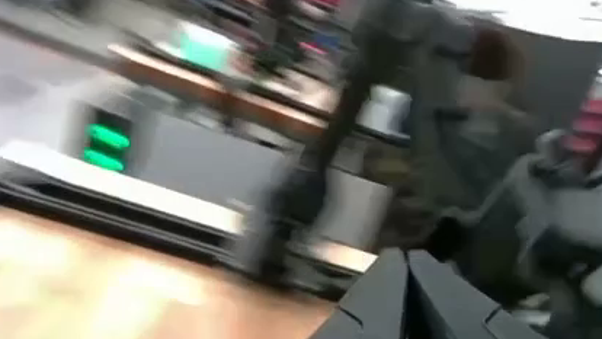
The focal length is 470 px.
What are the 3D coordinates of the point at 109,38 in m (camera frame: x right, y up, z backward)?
(-1.928, 1.333, -5.184)

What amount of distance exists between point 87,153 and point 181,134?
0.734 meters

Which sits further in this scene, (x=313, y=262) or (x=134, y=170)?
(x=134, y=170)

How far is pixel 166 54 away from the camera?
1.824 m

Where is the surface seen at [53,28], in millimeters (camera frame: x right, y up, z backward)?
(-2284, 1309, -4794)

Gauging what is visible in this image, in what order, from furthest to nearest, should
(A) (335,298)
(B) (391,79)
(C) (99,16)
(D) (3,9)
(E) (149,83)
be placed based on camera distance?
1. (C) (99,16)
2. (D) (3,9)
3. (E) (149,83)
4. (A) (335,298)
5. (B) (391,79)

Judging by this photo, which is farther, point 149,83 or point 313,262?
point 149,83

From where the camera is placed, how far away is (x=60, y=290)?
53.1cm

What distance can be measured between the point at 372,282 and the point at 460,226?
0.255 meters

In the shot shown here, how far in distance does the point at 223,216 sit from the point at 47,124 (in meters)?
2.599

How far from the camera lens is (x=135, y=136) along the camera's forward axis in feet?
5.656

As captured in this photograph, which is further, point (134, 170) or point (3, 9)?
point (3, 9)

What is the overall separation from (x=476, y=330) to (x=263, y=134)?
1.599m

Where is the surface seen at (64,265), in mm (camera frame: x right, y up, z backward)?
(-264, -110, -567)

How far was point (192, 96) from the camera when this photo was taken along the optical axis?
1.628 m

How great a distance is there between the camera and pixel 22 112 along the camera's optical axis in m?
3.012

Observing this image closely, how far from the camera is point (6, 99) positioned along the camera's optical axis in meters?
3.088

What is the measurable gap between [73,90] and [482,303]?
3.922 m

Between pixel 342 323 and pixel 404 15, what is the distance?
43.6 cm

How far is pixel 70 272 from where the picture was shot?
0.560 m

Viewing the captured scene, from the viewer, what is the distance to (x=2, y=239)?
57.9 centimetres

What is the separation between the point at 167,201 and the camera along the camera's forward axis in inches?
29.88

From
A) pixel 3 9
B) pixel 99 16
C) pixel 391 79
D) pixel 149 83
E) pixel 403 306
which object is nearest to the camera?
pixel 403 306
